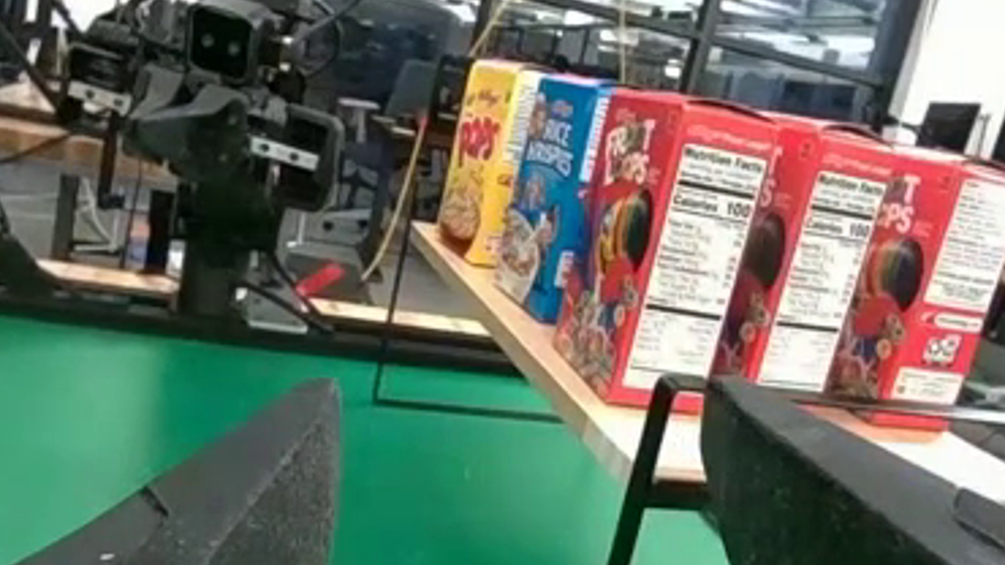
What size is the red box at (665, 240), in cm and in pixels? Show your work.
Real size ~ 12.0 cm
Opposite edges: (627, 403), (698, 102)
Apparent size = sqrt((698 - 627)**2 + (403 - 102)**2) = 309 px
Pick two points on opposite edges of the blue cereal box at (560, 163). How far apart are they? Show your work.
Real size ~ 12.3 cm
Opposite edges: (529, 310), (579, 79)
Apparent size = sqrt((579 - 529)**2 + (310 - 79)**2) = 236 px
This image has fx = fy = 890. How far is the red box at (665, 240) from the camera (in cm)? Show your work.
Distance = focal length * real size / apparent size = 890 * 12.0 / 309 = 34.6 cm
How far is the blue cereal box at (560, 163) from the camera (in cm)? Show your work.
Distance = focal length * real size / apparent size = 890 * 12.3 / 236 = 46.4 cm
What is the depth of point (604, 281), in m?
0.374
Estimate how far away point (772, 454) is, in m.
0.088
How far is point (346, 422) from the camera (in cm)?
62.0
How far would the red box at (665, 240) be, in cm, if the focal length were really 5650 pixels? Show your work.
Distance = focal length * real size / apparent size = 5650 * 12.0 / 309 = 219.4 cm
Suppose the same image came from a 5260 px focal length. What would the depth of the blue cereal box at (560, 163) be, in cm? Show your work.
Distance = focal length * real size / apparent size = 5260 * 12.3 / 236 = 274.1 cm
